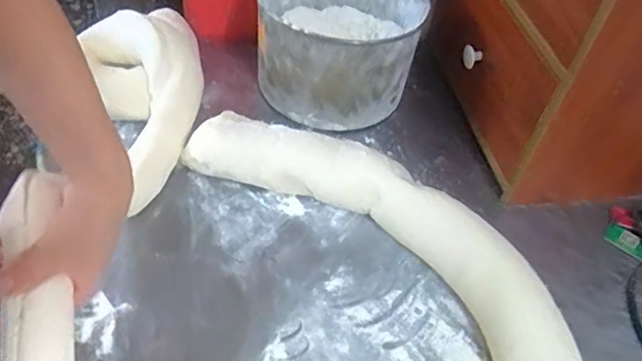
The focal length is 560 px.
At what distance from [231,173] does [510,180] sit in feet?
1.070

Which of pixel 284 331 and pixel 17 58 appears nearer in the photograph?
pixel 17 58

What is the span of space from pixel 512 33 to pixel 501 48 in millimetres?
23

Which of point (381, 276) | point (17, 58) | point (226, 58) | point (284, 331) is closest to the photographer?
point (17, 58)

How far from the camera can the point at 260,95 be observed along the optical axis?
2.455 feet

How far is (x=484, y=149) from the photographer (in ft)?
2.279

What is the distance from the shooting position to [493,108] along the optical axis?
671 mm

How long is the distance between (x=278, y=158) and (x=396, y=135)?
0.190 meters

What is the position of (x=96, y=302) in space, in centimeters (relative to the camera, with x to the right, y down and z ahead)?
(-21.1, 11.5, 52.2)

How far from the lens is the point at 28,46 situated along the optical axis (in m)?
0.397

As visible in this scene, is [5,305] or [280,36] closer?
[5,305]

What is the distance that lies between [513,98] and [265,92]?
306 mm

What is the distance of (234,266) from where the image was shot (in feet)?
1.868

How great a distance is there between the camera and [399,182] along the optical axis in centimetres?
59.3

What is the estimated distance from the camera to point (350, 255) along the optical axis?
0.599 metres

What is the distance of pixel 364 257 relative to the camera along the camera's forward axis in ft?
1.974

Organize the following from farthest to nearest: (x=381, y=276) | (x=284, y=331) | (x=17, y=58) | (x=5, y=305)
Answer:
(x=381, y=276)
(x=284, y=331)
(x=17, y=58)
(x=5, y=305)

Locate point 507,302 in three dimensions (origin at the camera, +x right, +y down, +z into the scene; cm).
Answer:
(17.9, 11.7, 53.2)

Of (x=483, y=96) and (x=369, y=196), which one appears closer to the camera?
(x=369, y=196)

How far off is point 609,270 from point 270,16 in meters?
0.473

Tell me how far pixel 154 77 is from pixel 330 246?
29.2cm

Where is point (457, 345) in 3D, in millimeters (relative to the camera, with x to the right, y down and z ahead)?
(133, 161, 540)

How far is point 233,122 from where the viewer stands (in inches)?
25.46
